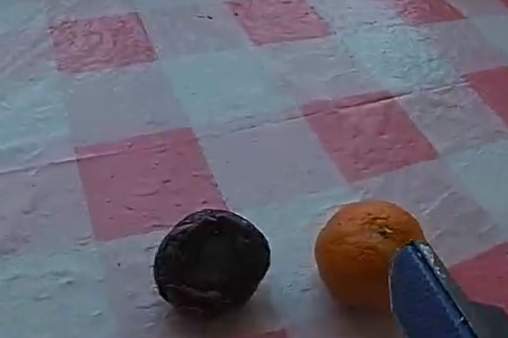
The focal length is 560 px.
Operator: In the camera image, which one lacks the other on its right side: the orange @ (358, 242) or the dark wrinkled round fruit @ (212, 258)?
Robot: The orange
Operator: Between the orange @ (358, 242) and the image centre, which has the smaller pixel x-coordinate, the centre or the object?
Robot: The centre
